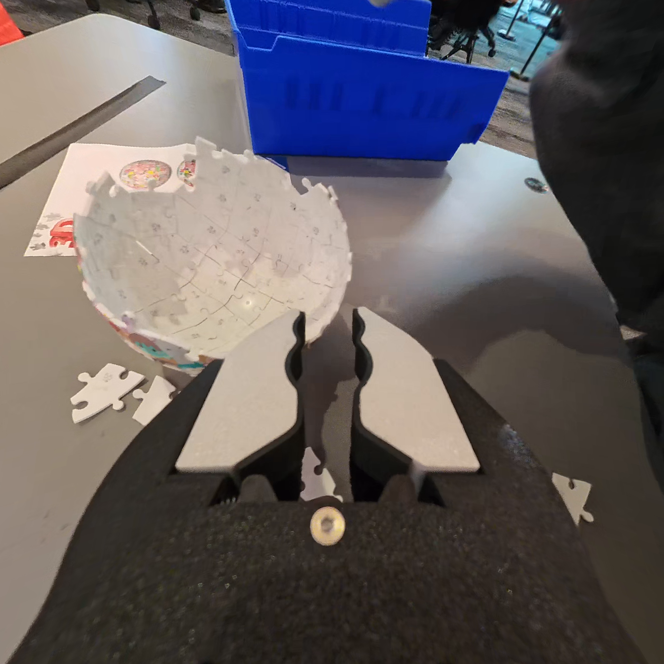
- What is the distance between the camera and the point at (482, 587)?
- about 42 mm
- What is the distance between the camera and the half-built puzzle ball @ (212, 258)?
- about 192 mm
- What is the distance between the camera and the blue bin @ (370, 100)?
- about 290 mm
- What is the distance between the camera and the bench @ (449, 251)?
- about 294 mm
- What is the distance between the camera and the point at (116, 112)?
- about 309 mm
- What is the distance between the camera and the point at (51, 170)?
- about 252 mm
